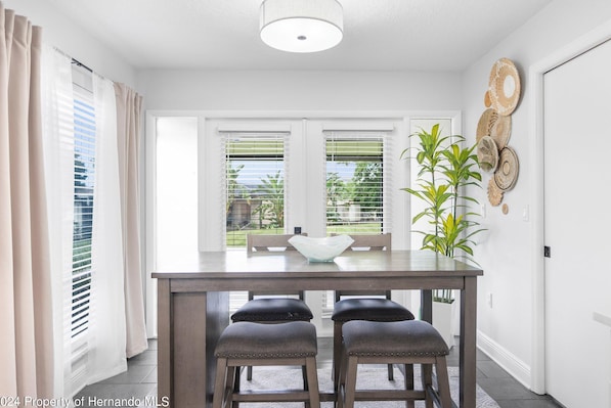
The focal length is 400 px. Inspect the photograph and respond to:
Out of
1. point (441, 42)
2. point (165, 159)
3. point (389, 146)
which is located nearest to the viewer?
point (441, 42)

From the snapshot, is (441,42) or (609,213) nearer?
(609,213)

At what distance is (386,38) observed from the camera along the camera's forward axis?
3.09 m

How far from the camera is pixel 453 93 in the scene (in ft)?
12.8

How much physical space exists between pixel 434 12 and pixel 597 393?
2470mm

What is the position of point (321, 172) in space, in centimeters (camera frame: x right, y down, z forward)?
(16, -31, 389)

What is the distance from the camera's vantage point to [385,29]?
2916 mm

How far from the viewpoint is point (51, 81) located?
2.38 m

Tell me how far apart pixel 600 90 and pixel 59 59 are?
3137 millimetres

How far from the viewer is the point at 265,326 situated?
1928 millimetres

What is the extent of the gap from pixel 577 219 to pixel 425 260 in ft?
3.19

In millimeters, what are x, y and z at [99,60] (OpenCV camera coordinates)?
(-1604, -1118, 3143)

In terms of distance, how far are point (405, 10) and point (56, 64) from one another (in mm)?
2224

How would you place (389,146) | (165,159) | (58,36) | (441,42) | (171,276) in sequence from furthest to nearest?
(165,159)
(389,146)
(441,42)
(58,36)
(171,276)

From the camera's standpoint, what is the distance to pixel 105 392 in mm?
2747

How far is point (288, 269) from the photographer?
6.22 feet

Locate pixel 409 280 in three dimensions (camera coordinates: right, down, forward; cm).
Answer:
(48, 36, 185)

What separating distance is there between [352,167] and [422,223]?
41.2 inches

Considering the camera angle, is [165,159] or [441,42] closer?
[441,42]

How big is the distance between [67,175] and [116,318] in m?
1.14

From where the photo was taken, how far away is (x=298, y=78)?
3844 millimetres

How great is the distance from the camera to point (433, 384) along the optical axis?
7.59ft

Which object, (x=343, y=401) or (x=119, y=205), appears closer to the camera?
(x=343, y=401)
